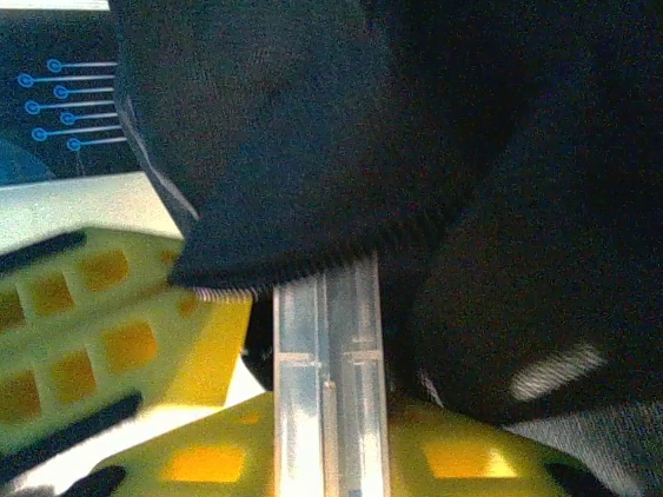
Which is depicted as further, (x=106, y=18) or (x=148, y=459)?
(x=106, y=18)

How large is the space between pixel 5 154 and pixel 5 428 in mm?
672

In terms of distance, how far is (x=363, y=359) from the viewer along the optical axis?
0.232ft

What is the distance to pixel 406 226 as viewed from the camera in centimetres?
7.2

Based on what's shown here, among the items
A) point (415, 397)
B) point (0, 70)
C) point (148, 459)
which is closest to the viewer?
point (148, 459)

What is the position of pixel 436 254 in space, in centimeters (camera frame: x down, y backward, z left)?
(0.1, -7.8, -1.8)

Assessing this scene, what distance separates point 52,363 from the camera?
0.094m

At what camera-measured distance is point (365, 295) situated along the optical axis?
0.073 metres

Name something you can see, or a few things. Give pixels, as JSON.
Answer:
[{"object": "clear plastic strip", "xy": [329, 335]}]

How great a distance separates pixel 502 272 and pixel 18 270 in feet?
0.339

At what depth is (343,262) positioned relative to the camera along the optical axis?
7.4cm

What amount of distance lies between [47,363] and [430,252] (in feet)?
0.263

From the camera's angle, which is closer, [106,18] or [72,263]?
[72,263]

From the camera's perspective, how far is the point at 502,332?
75 mm

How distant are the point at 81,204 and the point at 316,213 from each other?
0.449 meters

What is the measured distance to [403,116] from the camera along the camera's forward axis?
7.2 centimetres

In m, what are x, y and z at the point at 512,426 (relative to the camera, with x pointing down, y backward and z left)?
(0.031, -0.079, -0.031)

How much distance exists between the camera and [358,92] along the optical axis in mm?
73
